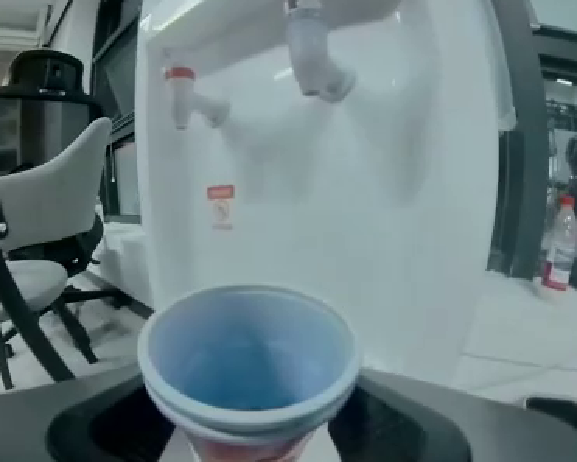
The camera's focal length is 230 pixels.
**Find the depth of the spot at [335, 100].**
The spot at [335, 100] sits about 0.156m away.

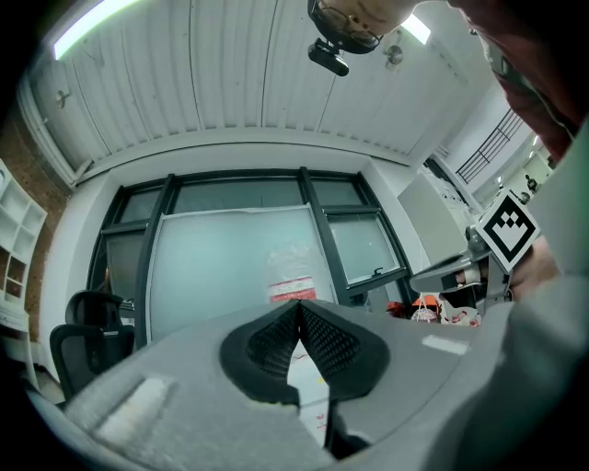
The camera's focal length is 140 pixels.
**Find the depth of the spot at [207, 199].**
The spot at [207, 199] sits about 1.405m away.

